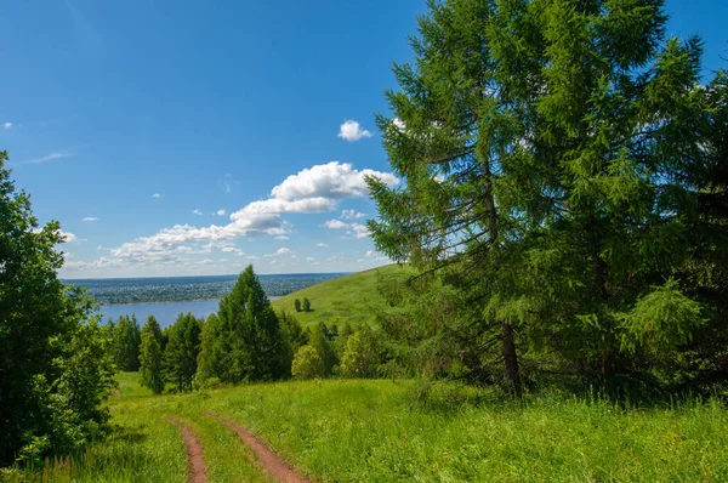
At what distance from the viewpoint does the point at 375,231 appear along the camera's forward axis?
8828 mm

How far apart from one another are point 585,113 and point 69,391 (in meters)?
16.2

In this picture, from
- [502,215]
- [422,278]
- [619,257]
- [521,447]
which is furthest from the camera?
[422,278]

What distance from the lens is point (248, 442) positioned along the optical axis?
1026cm

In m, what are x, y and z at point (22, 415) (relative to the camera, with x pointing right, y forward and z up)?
(-7.66, 7.63, -3.91)

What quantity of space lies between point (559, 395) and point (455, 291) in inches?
115

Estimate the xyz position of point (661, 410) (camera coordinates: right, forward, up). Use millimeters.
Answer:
(5110, 5836, -2904)

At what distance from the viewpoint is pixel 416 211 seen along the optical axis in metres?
8.56

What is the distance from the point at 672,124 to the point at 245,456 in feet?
38.9

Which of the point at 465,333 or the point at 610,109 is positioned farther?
the point at 465,333

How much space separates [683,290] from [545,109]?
4936mm

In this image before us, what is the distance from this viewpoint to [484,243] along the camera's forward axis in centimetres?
841

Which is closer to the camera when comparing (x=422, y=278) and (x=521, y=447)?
(x=521, y=447)

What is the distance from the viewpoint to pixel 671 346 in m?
5.66

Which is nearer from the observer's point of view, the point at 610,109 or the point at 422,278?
the point at 610,109

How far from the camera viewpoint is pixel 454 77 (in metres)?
7.79

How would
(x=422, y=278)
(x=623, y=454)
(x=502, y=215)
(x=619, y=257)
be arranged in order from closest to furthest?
(x=623, y=454), (x=619, y=257), (x=502, y=215), (x=422, y=278)

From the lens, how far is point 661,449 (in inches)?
168

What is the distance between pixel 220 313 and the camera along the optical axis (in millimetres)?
38750

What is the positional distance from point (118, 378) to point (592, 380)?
78202 mm

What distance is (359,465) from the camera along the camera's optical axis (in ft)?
22.2

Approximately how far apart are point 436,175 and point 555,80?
298 centimetres

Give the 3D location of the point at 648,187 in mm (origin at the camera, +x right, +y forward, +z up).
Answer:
(4973, 5945, 944)
